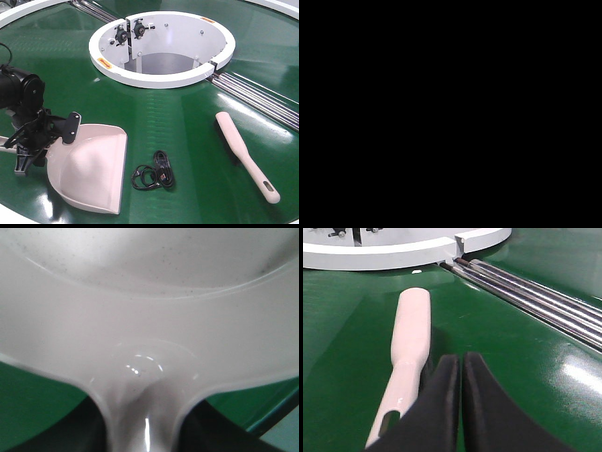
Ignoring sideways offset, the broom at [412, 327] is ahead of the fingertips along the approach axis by 20.1 centimeters.
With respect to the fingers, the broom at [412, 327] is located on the left.
